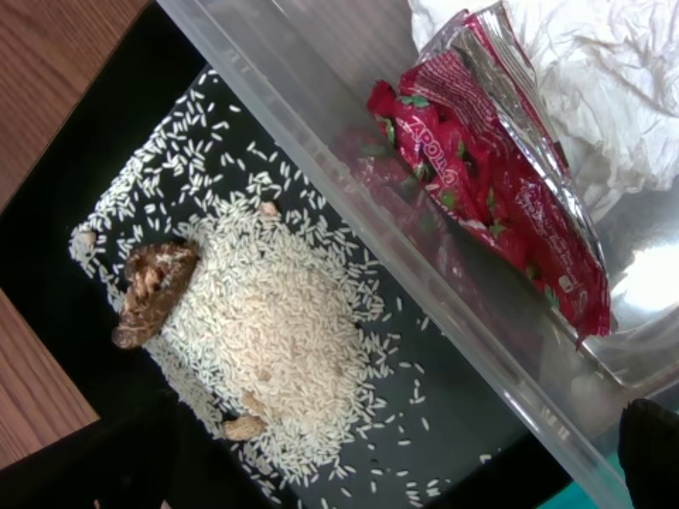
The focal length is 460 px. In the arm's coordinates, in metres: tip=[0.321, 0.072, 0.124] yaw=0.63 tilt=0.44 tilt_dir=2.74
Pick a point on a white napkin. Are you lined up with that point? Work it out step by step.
White napkin: at (645, 65)
Where the gripper would land: (464, 307)
Error right in the image ≈ 0.067 m
Error up in the image ≈ 0.096 m
Image right, in the arm's axes = (cos(yaw), sin(yaw)) = (cos(0.63), sin(0.63)) = (0.808, 0.589)
Image up, in the arm's axes = (-sin(yaw), cos(yaw)) = (-0.589, 0.808)
Move = error right × image right + error up × image up = 0.067 × (0.808, 0.589) + 0.096 × (-0.589, 0.808) = (-0.002, 0.117) m
New position = tip + move = (0.321, 0.072) + (-0.002, 0.117) = (0.319, 0.189) m
Length of the move = √((-0.002)² + 0.117²) = 0.117 m
Lined up (within 0.02 m)? 0.117 ≥ 0.02, so no
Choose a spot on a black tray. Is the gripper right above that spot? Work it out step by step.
Black tray: at (154, 64)
Where the gripper would land: (464, 307)
Error right in the image ≈ -0.152 m
Error up in the image ≈ 0.117 m
Image right, in the arm's axes = (cos(yaw), sin(yaw)) = (cos(0.63), sin(0.63)) = (0.808, 0.589)
Image up, in the arm's axes = (-sin(yaw), cos(yaw)) = (-0.589, 0.808)
Move = error right × image right + error up × image up = -0.152 × (0.808, 0.589) + 0.117 × (-0.589, 0.808) = (-0.192, 0.005) m
New position = tip + move = (0.321, 0.072) + (-0.192, 0.005) = (0.129, 0.077) m
Length of the move = √((-0.192)² + 0.005²) = 0.192 m
Lined up (within 0.02 m)? 0.192 ≥ 0.02, so no
